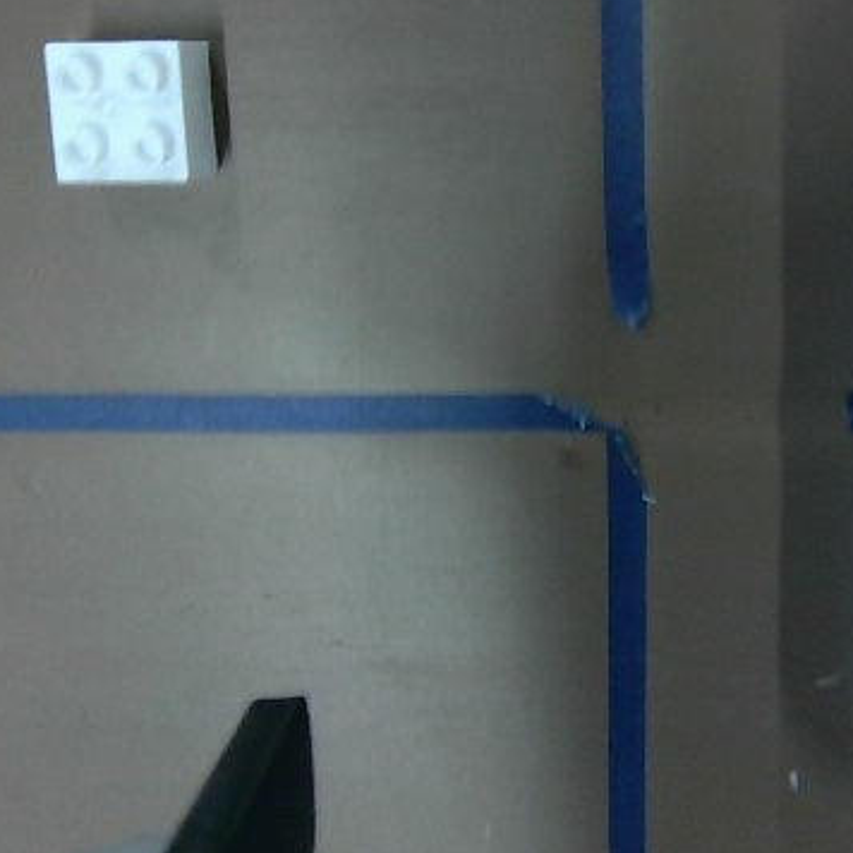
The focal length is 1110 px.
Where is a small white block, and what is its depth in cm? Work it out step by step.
Position in the image: (128, 104)
Endpoints: (131, 41), (131, 183)
Apparent size = 183 − 41 = 142 px
Physical size ≈ 3.2 cm
Depth = focal length × physical size ÷ apparent size = 1110 × 3.2 ÷ 142 = 25.0 cm
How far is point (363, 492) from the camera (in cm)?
29.2
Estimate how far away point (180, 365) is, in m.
0.289
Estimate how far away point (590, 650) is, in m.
0.298
